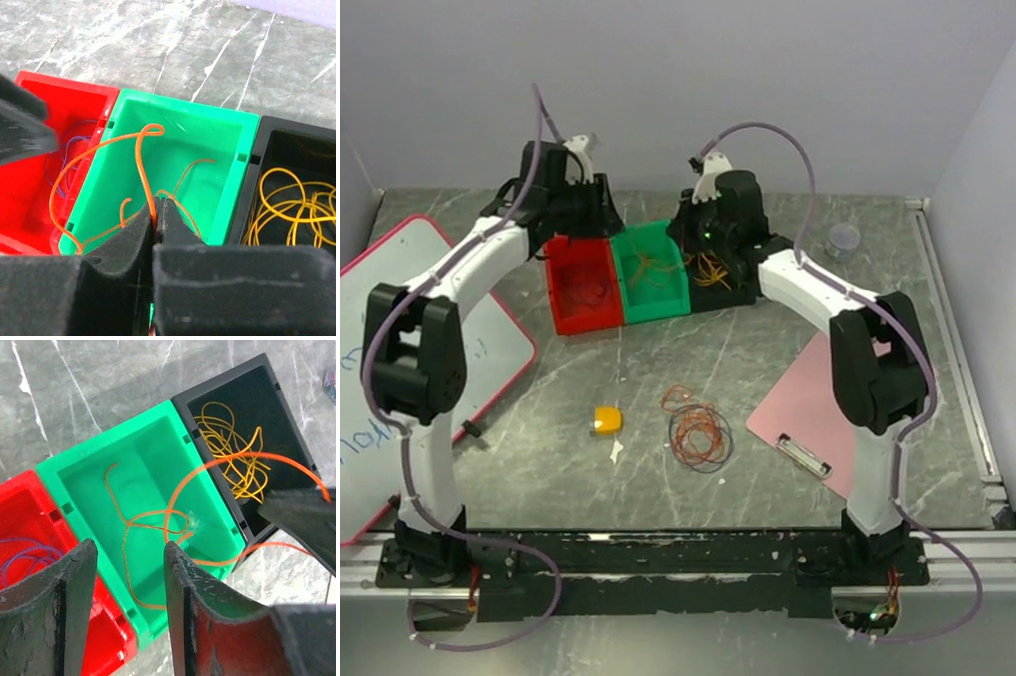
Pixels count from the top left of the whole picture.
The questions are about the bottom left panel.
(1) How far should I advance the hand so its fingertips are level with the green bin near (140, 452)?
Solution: About 6.2 inches, forward only.
